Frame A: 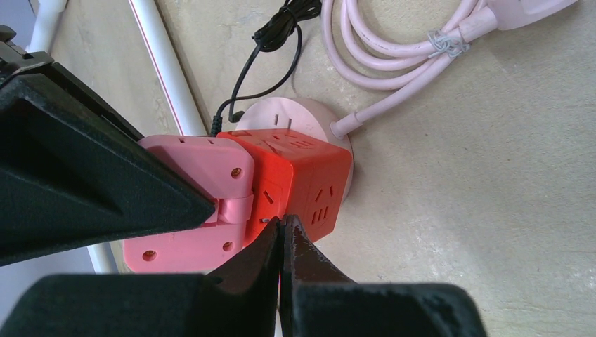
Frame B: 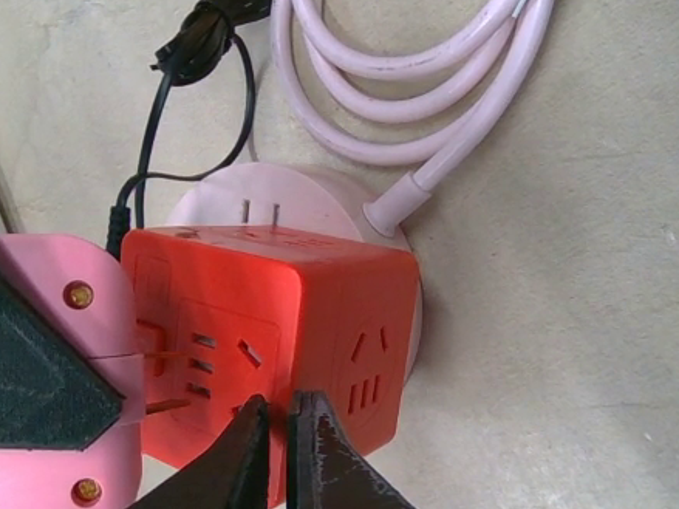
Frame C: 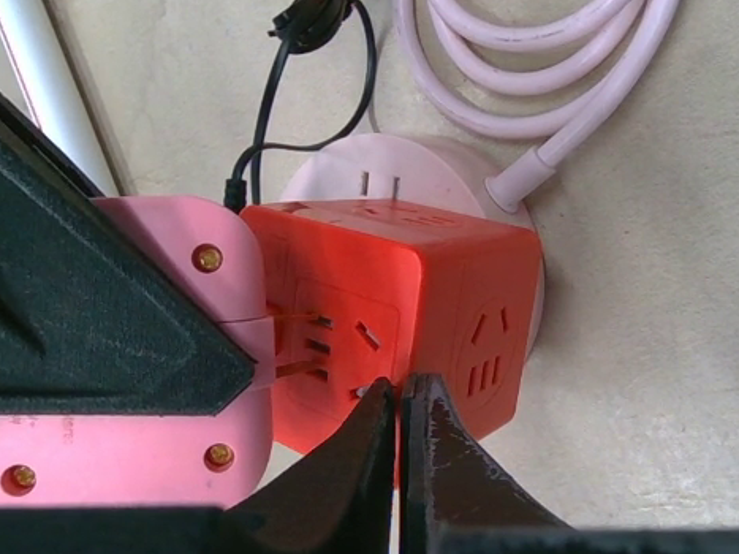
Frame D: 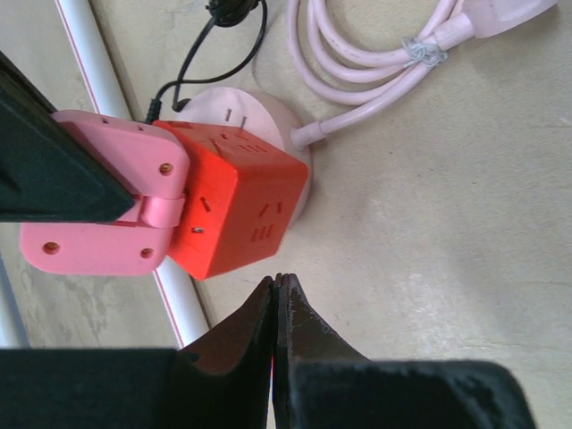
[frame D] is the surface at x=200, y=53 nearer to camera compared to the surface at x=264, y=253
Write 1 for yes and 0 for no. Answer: 0
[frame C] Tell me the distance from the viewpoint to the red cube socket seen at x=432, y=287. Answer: approx. 14.3 centimeters
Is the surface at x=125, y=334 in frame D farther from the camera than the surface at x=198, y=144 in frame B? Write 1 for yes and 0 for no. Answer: 1
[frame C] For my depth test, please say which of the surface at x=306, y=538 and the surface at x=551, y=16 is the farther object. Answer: the surface at x=551, y=16
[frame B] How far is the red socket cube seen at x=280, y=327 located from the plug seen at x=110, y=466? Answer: approx. 4.4 centimeters
